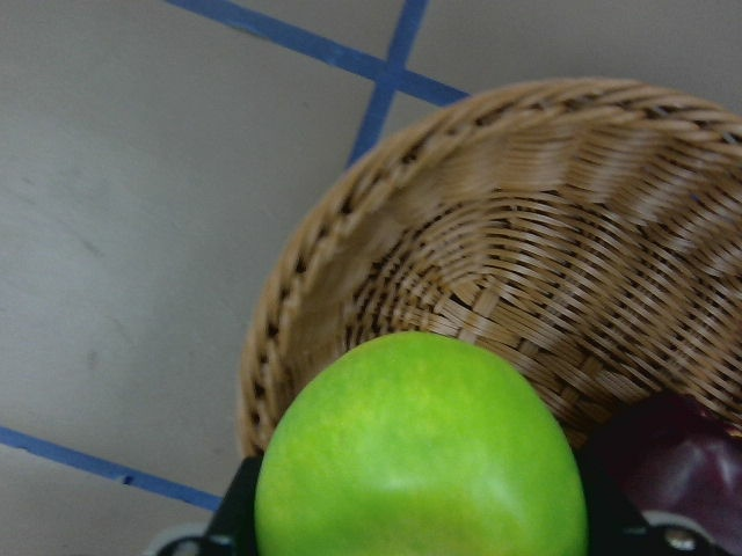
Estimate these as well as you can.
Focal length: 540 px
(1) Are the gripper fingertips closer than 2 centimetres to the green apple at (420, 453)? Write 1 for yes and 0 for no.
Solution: 0
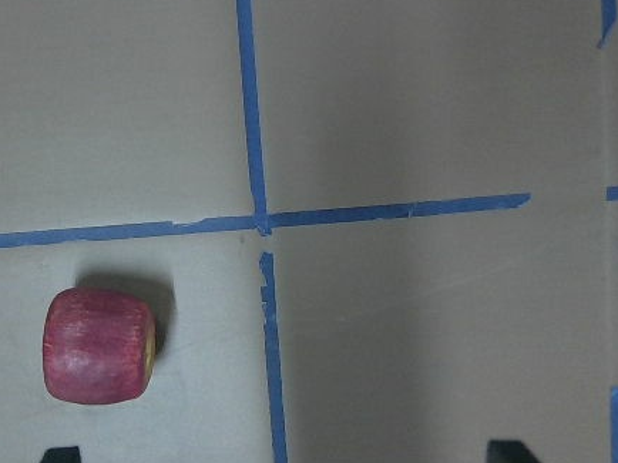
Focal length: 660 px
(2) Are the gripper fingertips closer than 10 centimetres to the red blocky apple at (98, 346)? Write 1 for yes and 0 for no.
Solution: 0
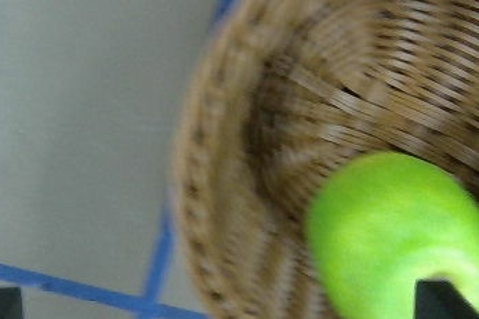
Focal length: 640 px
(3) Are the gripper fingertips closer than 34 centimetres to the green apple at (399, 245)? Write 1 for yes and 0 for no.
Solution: 1
